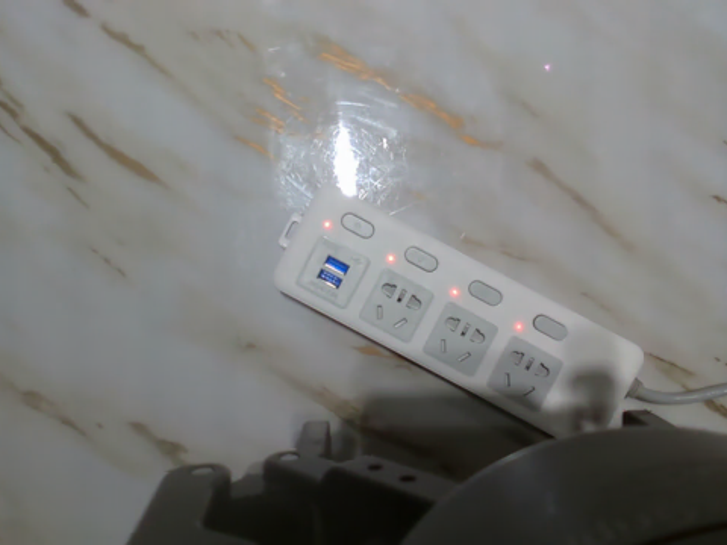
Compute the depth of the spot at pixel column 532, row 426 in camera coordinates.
16.9 in
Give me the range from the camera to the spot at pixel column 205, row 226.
16.8 in
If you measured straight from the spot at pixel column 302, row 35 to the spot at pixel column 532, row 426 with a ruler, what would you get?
11.1 in
